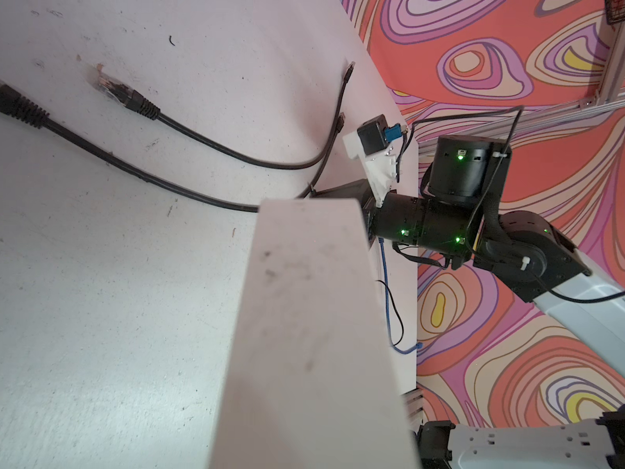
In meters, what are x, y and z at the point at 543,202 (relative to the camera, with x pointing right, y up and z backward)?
(0.616, 0.080, -0.717)

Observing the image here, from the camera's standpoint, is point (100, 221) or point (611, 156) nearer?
point (100, 221)

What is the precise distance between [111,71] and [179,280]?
0.547 feet

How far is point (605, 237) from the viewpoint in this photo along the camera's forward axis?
62.9cm

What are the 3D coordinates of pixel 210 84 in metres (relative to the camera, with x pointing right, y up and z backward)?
(-0.108, 0.147, -0.270)

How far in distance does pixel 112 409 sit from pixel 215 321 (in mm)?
95

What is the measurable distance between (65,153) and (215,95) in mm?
148

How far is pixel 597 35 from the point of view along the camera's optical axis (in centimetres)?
57.2

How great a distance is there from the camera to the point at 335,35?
1.607 ft

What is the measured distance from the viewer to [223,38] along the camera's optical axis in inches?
11.23

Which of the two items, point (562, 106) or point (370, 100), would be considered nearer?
point (370, 100)

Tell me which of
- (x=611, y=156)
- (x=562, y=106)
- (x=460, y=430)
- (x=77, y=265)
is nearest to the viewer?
(x=77, y=265)

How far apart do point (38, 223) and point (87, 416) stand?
0.127 m

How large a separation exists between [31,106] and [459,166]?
1.139 feet

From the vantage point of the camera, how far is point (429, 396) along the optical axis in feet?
2.468

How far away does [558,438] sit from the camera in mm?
333

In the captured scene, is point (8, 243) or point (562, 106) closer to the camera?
point (8, 243)

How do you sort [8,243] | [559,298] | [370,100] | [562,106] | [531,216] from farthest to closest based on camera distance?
[562,106]
[370,100]
[531,216]
[559,298]
[8,243]

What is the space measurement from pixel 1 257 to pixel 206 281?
13.5 centimetres

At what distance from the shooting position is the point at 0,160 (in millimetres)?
152

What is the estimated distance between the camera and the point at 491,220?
279 mm

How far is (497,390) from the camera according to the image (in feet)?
2.198

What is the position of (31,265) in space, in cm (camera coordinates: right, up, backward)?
(-17.8, -1.8, -16.0)
